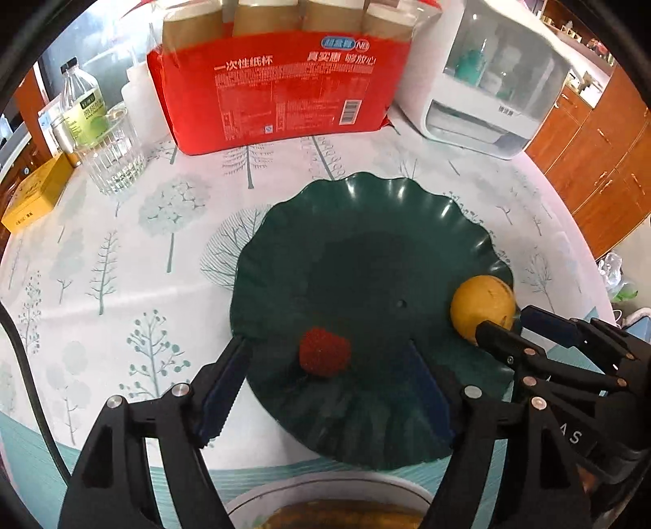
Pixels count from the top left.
| camera-to-dark green scalloped plate @ (366, 228) distance (m) | 0.213 |
| camera-to-small red bumpy fruit @ (324, 353) distance (m) | 0.145 |
| camera-to-spot at pixel (511, 361) distance (m) | 0.105 |
| camera-to-spot at pixel (282, 449) distance (m) | 0.140 |
| camera-to-spot at pixel (419, 366) distance (m) | 0.096 |
